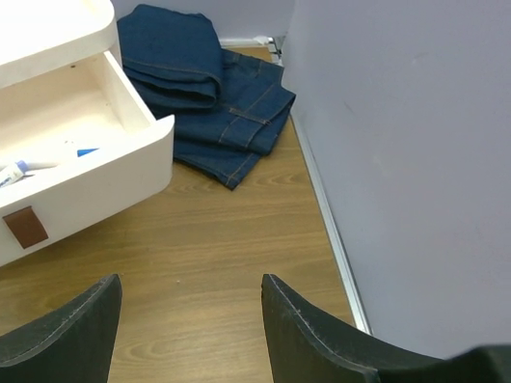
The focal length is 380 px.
Q1. In this wrist-cam shot, is the open drawer at [106, 178] right of the fingers?
A1. Nope.

Q2. remaining TCP advance to the open drawer at [106, 178]? Use inches.
A2. 5.4

